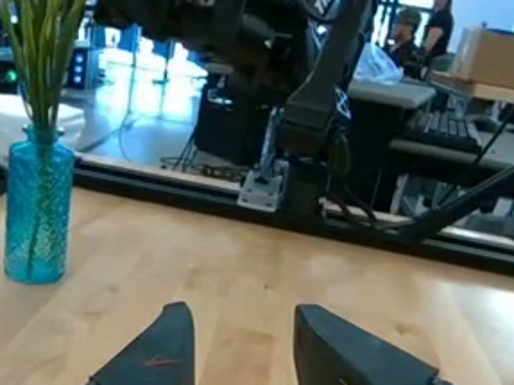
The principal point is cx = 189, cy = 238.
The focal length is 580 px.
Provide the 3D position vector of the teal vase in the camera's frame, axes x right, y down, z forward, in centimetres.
(-13.0, -3.8, 50.1)
